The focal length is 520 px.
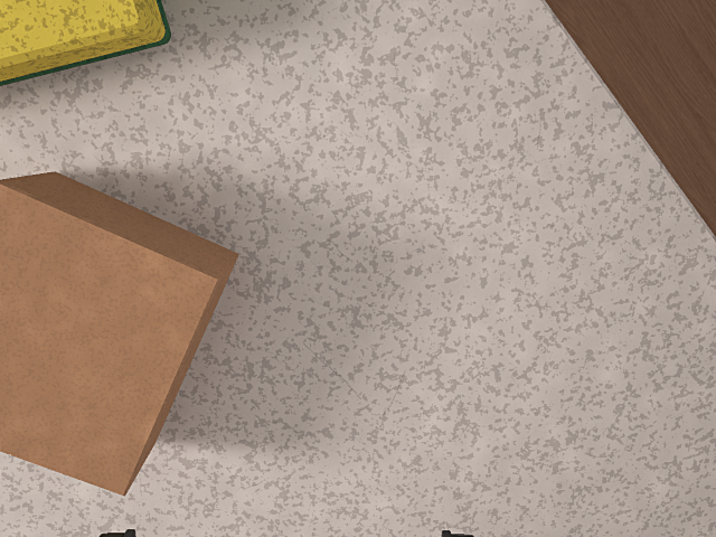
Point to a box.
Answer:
(95, 326)

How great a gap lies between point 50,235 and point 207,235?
0.177ft

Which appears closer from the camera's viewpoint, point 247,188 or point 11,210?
point 11,210

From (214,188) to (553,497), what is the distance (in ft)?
0.672

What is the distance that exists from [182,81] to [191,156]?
0.087 ft

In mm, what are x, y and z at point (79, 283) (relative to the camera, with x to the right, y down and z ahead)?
(-91, 5, 169)

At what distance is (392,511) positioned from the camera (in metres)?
0.239

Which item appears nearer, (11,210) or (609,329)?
(11,210)

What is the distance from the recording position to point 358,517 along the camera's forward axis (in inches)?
9.39

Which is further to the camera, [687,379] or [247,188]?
[687,379]

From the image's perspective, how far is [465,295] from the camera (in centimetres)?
21.3

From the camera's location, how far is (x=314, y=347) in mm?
216

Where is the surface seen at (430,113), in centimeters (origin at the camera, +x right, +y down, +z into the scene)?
(2.7, -5.8, 19.3)

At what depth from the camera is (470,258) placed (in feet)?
0.684

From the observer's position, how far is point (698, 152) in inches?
36.28

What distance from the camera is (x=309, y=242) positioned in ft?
0.669

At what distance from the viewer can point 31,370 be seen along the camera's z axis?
176 mm

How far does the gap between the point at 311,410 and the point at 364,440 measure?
0.028m
